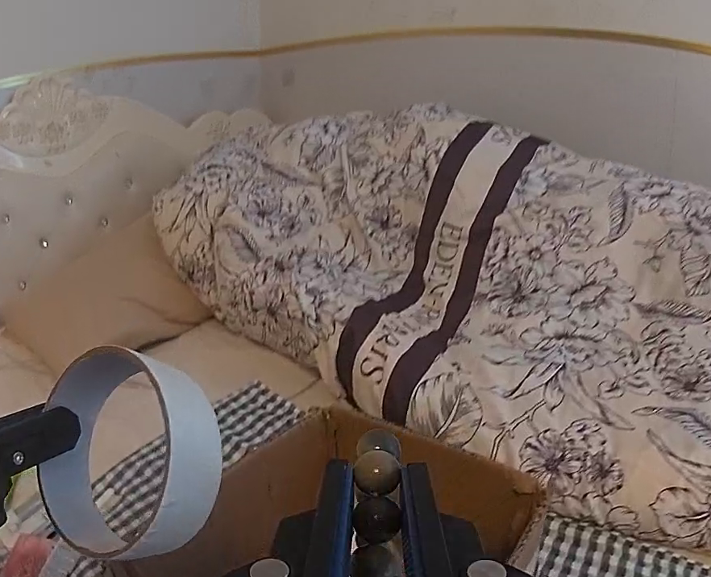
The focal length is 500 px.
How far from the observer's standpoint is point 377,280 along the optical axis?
2.674 ft

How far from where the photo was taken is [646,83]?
0.96 meters

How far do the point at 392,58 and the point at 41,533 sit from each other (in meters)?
1.40

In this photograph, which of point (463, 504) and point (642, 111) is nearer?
point (463, 504)

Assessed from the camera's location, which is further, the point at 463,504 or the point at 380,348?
the point at 380,348

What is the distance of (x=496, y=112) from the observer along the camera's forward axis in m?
1.22

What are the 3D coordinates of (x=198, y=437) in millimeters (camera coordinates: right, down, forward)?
(-55, 50, 161)

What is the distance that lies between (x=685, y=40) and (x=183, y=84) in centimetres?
141.2

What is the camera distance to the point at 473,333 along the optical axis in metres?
0.69

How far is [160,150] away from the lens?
1313mm

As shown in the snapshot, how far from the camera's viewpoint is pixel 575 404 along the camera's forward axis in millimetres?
519

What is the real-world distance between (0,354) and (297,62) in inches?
50.12

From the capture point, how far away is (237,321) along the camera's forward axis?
0.83 meters

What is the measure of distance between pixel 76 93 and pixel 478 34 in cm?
107.2

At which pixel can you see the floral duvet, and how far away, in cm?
(659, 322), 59.4 cm

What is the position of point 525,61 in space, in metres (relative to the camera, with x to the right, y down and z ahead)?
(0.420, -0.589, 1.125)

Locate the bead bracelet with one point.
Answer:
(374, 520)

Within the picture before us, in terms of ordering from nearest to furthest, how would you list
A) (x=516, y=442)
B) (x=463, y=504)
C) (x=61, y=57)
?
(x=463, y=504)
(x=516, y=442)
(x=61, y=57)

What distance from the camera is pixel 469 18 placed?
1.18 metres
